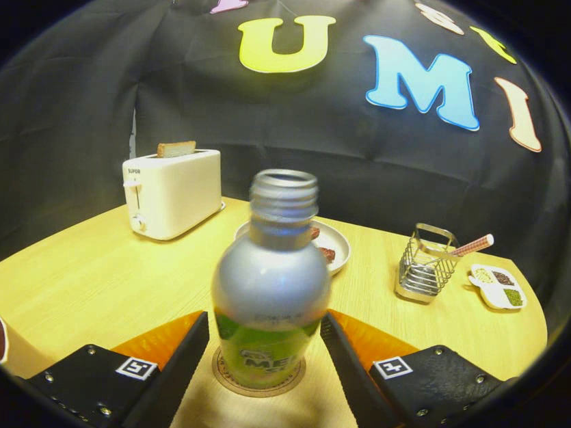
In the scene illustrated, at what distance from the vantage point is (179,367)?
7.2 cm

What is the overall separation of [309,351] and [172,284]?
0.201 metres

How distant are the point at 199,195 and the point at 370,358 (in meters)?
0.445

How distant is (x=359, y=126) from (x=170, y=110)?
67.9 centimetres

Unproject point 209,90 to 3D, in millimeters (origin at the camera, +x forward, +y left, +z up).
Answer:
(615, 241, 484)

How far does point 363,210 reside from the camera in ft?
1.888

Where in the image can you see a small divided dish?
(498, 286)

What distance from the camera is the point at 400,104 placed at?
445 mm

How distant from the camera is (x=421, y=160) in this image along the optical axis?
47.6 cm

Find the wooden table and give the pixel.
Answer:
[96, 280]

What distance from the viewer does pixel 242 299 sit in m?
0.083

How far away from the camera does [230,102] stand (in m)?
0.608

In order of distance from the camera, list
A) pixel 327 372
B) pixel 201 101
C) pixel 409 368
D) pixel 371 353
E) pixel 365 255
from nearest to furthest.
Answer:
pixel 409 368 → pixel 371 353 → pixel 327 372 → pixel 365 255 → pixel 201 101

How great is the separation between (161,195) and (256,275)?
0.331 metres

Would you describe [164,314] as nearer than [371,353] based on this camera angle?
No

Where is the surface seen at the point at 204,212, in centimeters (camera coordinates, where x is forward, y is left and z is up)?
(46.4, 17.4, 0.6)

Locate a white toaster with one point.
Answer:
(171, 193)

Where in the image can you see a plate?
(336,246)

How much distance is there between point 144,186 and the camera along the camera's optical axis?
0.331 meters

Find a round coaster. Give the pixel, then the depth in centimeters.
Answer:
(233, 385), 13.3 centimeters

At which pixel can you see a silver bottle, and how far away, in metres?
(271, 280), 0.084 metres

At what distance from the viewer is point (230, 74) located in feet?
1.879

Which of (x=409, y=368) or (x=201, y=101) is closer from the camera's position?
(x=409, y=368)
